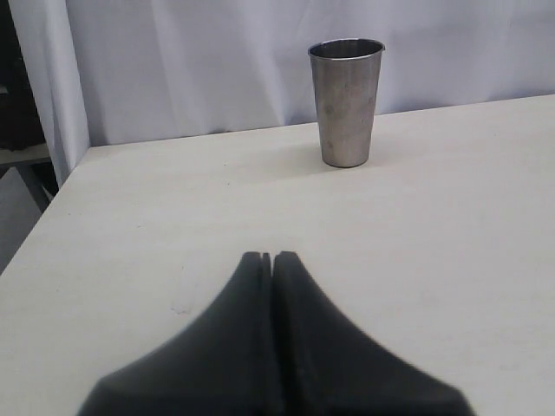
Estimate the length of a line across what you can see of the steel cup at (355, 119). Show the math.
Real size: about 15.7 cm
Endpoints: (345, 39), (361, 164)
Size in pixels = sqrt((361 - 345)^2 + (164 - 39)^2) = 126 px
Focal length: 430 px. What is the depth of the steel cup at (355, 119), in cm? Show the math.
Depth = focal length * real size / size in pixels = 430 * 15.7 / 126 = 53.6 cm
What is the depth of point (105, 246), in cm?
45.9
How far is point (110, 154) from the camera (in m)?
0.66
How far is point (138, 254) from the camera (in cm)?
44.1
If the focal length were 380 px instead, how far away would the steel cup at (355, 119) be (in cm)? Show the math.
Depth = focal length * real size / size in pixels = 380 * 15.7 / 126 = 47.3 cm
